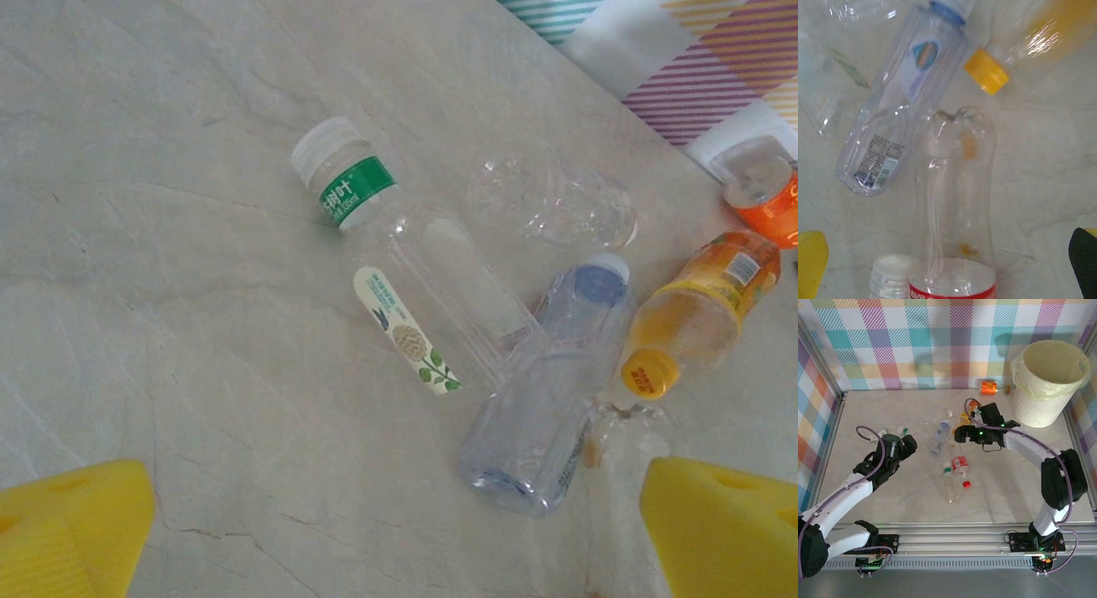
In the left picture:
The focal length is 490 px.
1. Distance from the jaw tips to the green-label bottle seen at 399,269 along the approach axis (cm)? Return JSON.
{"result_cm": 14.8}
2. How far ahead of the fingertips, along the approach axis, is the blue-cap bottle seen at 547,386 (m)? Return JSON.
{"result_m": 0.144}
